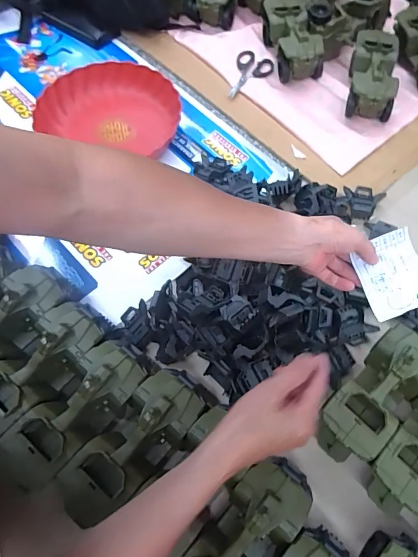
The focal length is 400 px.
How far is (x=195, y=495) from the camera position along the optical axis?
0.311 meters

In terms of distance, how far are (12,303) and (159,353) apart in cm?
19.2

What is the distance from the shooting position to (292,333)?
50.5 cm

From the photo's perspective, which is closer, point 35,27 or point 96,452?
point 96,452

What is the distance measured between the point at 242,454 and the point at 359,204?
1.528 ft

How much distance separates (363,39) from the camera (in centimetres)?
72.1

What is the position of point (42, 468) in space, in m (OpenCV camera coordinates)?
(-0.177, 0.212, 0.456)

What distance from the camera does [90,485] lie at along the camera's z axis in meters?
0.440

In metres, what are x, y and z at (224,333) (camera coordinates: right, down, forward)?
(0.025, 0.075, 0.515)

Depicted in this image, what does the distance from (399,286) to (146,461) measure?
1.198 ft

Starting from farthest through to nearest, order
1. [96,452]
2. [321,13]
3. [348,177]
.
[321,13], [348,177], [96,452]

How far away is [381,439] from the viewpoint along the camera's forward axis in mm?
423

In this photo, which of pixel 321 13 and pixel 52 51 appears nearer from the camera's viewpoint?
pixel 321 13

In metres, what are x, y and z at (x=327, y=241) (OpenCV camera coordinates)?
(0.125, -0.036, 0.395)

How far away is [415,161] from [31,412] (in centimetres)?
70.4

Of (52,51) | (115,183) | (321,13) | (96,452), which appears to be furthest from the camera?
(52,51)

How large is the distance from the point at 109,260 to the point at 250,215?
33.6cm

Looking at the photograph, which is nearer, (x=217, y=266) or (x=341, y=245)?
(x=341, y=245)

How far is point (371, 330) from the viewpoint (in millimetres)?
531

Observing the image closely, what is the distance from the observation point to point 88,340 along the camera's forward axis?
0.514 meters

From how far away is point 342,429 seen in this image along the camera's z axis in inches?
16.97

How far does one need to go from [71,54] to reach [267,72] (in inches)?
15.54

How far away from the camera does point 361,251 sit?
428 millimetres
